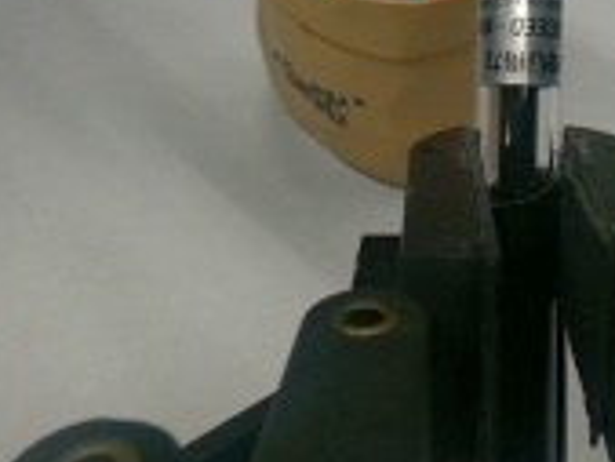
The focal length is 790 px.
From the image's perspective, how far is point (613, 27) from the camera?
0.268m

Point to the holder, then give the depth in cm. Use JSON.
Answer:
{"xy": [343, 78], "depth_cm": 20.7}

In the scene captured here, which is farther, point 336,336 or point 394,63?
point 394,63

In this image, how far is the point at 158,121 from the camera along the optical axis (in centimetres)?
27.2

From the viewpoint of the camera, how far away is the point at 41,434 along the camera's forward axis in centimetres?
21.7

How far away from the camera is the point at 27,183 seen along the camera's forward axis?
0.866 ft

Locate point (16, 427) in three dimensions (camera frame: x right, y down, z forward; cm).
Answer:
(-7.1, 4.8, 21.9)

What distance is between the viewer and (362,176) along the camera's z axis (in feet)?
0.810

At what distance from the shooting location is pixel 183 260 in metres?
0.240

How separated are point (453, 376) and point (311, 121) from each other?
0.556 ft

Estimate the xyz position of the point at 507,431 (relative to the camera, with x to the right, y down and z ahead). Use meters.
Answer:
(0.022, 0.022, 0.087)

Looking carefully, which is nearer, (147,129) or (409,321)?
(409,321)

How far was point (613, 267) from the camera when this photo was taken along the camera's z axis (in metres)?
0.069

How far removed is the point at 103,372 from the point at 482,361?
16.7 centimetres

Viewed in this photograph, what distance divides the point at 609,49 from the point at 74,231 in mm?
185

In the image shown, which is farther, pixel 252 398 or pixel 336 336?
pixel 252 398

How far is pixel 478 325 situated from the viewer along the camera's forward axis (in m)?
0.072

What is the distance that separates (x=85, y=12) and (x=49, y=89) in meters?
0.039
